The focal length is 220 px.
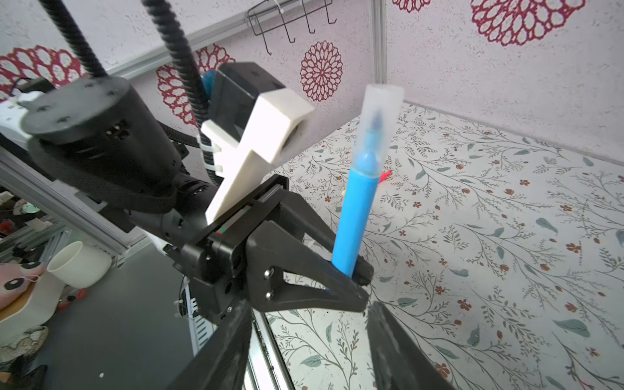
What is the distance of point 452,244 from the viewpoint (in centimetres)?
40.5

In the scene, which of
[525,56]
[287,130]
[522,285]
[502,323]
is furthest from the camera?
[525,56]

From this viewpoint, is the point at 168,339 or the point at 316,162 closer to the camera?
the point at 168,339

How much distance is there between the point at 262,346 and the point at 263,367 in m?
0.027

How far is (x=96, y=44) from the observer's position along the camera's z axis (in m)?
0.441

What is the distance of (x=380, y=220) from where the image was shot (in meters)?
0.479

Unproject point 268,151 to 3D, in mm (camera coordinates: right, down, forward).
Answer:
(-20, -18, 108)

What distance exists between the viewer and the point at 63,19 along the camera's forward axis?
0.124 m

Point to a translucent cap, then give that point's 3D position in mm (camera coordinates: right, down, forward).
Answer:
(381,114), at (29, -28, 87)

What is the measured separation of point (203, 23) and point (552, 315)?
82.0cm

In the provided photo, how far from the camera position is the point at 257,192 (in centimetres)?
16.6

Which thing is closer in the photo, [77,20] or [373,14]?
[77,20]

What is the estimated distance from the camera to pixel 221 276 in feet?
0.426

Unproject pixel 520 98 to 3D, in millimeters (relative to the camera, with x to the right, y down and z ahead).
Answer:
(520, -209, 536)

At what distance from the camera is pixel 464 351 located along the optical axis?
0.995 ft

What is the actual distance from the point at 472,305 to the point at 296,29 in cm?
72.4

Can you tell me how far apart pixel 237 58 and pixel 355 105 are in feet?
1.558

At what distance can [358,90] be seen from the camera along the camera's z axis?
84.2 cm
